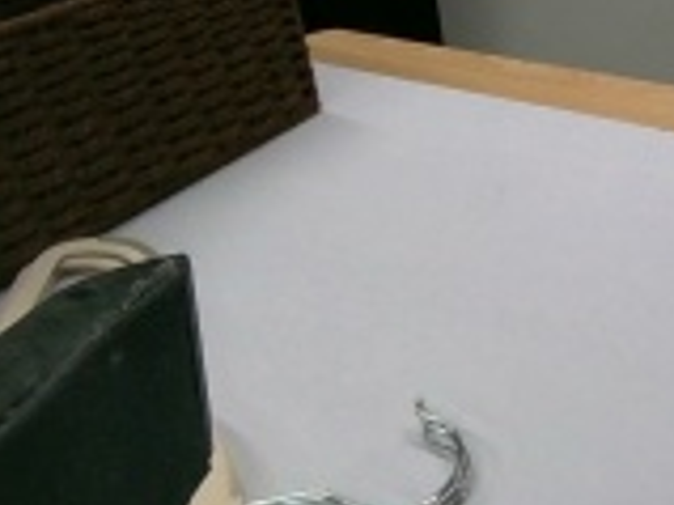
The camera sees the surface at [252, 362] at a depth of 16.6 inches.
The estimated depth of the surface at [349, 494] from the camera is 13.4 inches.
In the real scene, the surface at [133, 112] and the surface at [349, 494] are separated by 11.2 inches, point to point.
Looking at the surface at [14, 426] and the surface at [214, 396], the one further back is the surface at [214, 396].
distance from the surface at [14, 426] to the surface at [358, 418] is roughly 12.1 inches
